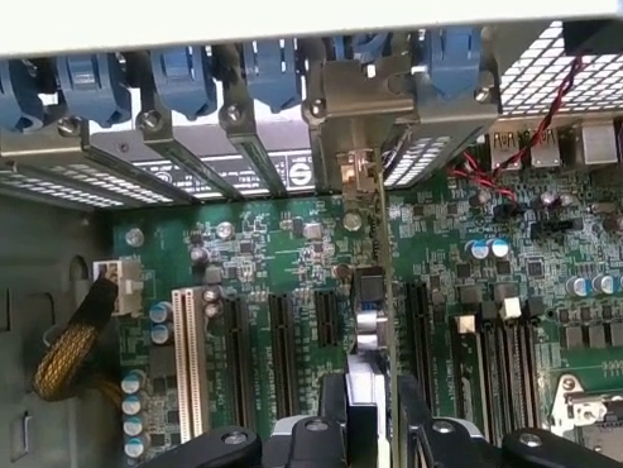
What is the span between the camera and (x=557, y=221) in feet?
0.719

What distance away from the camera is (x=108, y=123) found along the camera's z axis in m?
0.118

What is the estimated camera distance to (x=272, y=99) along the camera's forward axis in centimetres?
11.4

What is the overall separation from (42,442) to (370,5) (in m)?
0.182

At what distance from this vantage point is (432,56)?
10.8cm

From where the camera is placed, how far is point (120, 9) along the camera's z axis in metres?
0.081

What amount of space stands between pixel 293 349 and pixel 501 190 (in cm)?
11.4

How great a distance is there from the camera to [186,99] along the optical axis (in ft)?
0.369

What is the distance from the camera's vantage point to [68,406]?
0.644ft

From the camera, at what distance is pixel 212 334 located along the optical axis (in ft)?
0.745

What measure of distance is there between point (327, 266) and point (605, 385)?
139 millimetres

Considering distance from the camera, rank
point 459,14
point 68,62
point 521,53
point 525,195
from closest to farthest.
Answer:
point 459,14 → point 68,62 → point 521,53 → point 525,195

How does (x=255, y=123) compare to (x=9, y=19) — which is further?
(x=255, y=123)

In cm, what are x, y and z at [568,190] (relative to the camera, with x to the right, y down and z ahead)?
(12.0, -2.0, 22.6)

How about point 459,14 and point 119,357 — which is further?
point 119,357

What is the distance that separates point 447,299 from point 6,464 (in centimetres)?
17.8

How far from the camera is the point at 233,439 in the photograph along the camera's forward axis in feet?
0.333

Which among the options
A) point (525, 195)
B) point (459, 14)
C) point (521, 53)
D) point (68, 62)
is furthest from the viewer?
point (525, 195)

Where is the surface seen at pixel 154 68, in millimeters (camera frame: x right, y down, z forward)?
(-34, -36, 109)

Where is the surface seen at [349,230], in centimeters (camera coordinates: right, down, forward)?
(1.8, -0.1, 22.9)

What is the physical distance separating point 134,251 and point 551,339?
0.196m

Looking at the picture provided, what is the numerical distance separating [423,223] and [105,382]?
0.520 feet

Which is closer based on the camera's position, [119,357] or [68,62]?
[68,62]
